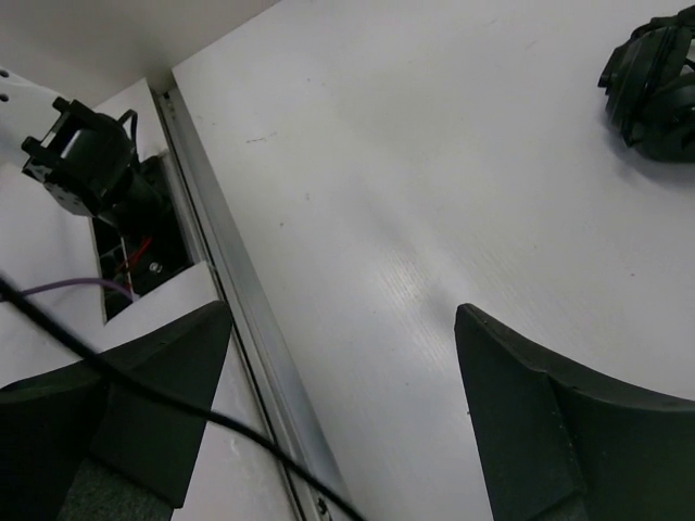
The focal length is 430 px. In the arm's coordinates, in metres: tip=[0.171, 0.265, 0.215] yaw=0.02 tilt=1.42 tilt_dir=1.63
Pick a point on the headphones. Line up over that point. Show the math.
Headphones: pixel (649, 107)
Where the gripper would land: (431, 418)
Gap right in the picture ≈ 0.194 m
Gap up in the picture ≈ 0.201 m
Picture right, in the arm's axes = (cos(yaw), sin(yaw)) = (cos(0.02), sin(0.02)) = (1.000, 0.020)
Picture up, in the arm's axes = (-sin(yaw), cos(yaw)) = (-0.020, 1.000)
Move = gap right × picture right + gap up × picture up = 0.194 × (1.000, 0.020) + 0.201 × (-0.020, 1.000) = (0.190, 0.205) m
New position = tip + move = (0.171, 0.265) + (0.190, 0.205) = (0.361, 0.470) m
Length of the move = √(0.190² + 0.205²) = 0.280 m
Already lined up (within 0.02 m)? 0.280 ≥ 0.02, so no
